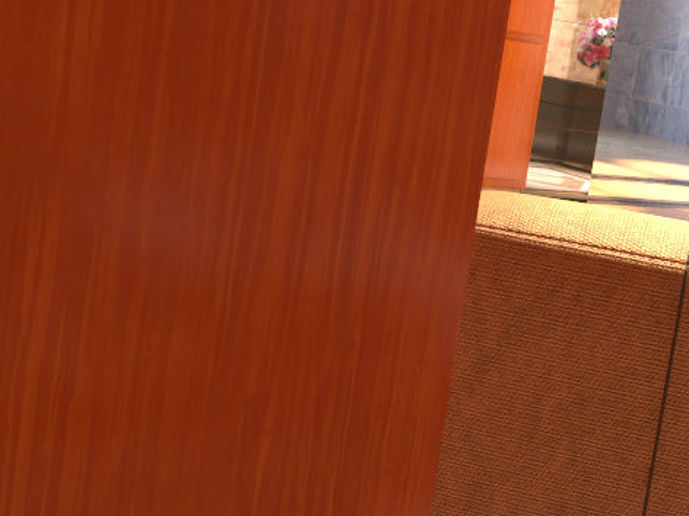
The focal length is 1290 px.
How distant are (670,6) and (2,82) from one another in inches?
666

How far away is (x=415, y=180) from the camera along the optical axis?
0.45 metres

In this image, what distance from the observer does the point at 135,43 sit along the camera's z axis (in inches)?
15.3

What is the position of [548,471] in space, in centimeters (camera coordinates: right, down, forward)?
(16, 17, 104)

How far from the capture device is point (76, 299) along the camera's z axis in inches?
15.7

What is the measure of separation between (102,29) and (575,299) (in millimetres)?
663

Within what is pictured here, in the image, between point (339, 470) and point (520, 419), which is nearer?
point (339, 470)

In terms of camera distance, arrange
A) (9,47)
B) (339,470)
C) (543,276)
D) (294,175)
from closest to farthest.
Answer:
(9,47) < (294,175) < (339,470) < (543,276)

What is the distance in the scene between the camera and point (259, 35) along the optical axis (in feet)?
1.34

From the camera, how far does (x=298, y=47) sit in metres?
0.42

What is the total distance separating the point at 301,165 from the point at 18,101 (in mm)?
95

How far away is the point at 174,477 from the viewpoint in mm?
432

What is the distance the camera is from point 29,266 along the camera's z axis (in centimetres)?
39

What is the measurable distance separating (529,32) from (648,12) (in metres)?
10.5

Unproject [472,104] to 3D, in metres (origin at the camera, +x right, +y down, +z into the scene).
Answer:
(0.05, -0.05, 0.46)

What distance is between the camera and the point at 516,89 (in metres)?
6.91

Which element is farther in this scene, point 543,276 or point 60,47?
point 543,276

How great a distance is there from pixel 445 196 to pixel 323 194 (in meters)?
0.05

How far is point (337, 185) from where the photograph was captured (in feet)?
1.43

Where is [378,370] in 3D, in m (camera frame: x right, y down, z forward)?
(0.01, 0.04, 0.46)

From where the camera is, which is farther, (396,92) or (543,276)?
(543,276)

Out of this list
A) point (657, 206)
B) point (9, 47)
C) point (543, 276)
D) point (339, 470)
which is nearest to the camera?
point (9, 47)

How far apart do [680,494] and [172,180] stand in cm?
71
